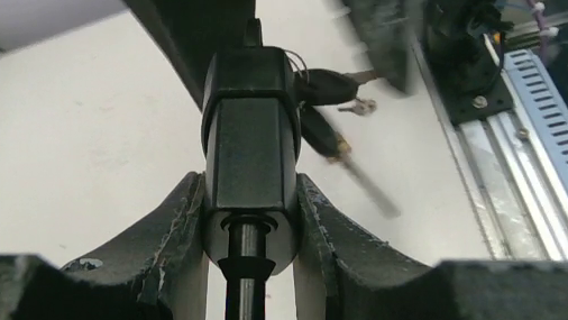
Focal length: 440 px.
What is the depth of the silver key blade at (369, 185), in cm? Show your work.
Physical span ~ 9.2 cm
Edges: (344, 155), (395, 217)
Apparent span = sqrt((395 - 344)**2 + (217 - 155)**2) = 80 px
Depth = focal length * physical span / apparent span = 440 * 9.2 / 80 = 50.6 cm
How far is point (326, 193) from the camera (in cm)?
51.3
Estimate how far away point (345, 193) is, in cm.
50.6
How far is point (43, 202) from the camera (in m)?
0.63
